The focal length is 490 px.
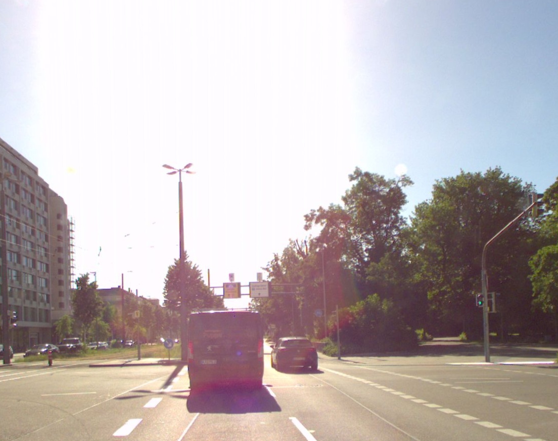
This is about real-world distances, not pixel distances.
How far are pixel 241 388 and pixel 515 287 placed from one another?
4638 cm

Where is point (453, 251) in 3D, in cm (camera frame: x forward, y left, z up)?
(5242, -1758, -346)

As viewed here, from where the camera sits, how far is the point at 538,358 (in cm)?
2268

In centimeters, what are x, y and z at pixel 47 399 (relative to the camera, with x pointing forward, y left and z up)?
(1071, 556, -415)

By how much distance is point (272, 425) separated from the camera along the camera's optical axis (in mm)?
7644

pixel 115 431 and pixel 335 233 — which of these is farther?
pixel 335 233

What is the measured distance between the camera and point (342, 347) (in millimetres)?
33791

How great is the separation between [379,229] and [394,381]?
1557 inches

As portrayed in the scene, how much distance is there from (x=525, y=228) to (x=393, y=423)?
56.3 meters

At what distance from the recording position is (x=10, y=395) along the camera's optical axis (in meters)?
11.8

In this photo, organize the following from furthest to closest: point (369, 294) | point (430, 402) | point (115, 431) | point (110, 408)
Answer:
1. point (369, 294)
2. point (430, 402)
3. point (110, 408)
4. point (115, 431)

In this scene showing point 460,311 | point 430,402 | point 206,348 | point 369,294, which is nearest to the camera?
point 430,402

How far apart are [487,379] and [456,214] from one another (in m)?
41.1

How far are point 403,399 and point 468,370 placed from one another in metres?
8.58

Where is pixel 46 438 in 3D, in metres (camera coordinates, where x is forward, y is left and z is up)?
(6.47, 3.44, -3.12)

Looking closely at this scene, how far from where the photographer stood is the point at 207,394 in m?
11.4

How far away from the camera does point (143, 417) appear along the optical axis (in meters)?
8.22

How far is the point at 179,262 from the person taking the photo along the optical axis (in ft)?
122

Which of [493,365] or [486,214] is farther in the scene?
[486,214]

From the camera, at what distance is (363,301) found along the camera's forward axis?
3684cm

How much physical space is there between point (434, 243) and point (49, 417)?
4959cm

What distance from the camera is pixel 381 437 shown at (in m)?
6.75

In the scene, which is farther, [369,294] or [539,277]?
[369,294]
